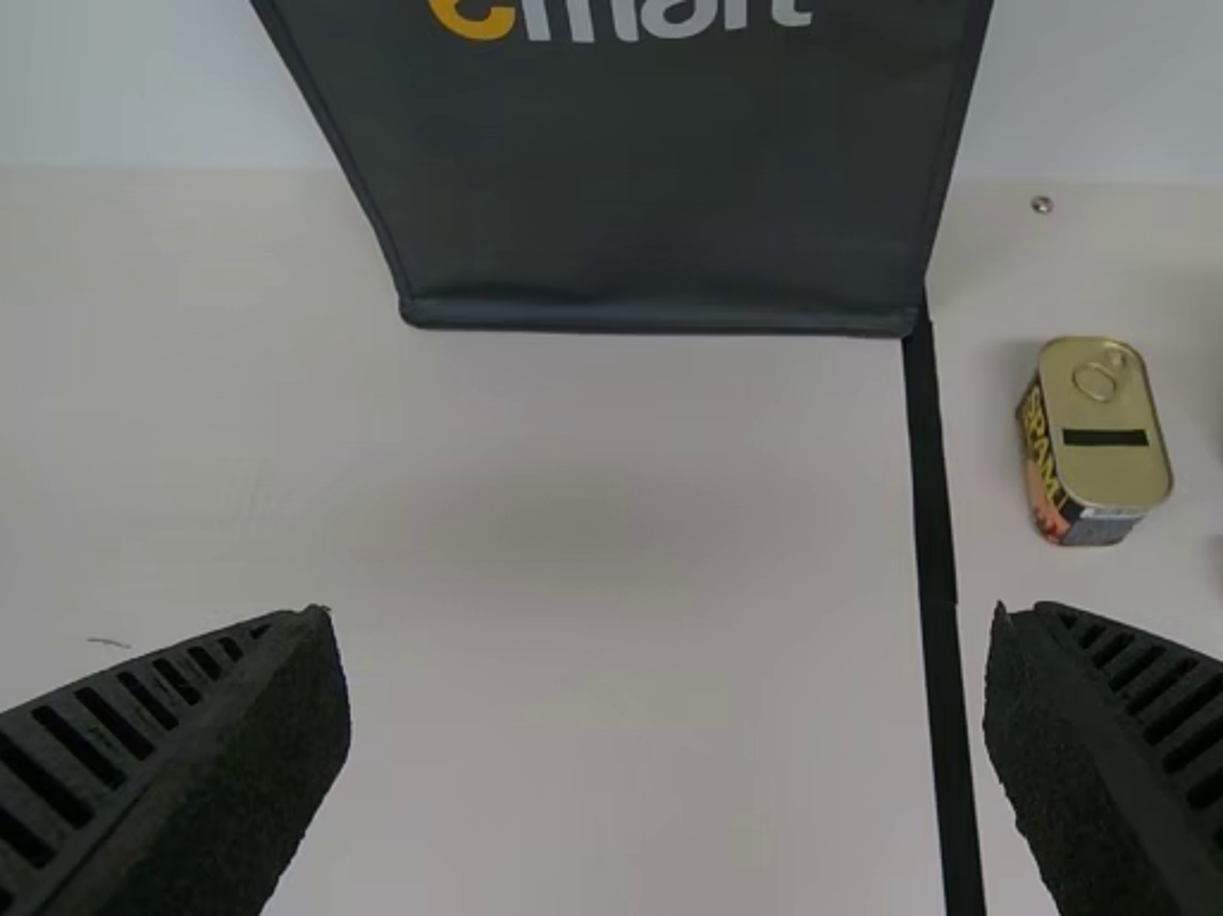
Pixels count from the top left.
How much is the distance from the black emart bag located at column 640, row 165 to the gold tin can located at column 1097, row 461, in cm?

around 26.2cm

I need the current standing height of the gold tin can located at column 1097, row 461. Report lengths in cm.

around 4.8cm

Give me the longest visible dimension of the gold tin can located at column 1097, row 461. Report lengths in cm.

around 10.9cm

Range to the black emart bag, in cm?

around 44.5cm

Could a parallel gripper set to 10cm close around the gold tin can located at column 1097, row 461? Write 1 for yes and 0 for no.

1

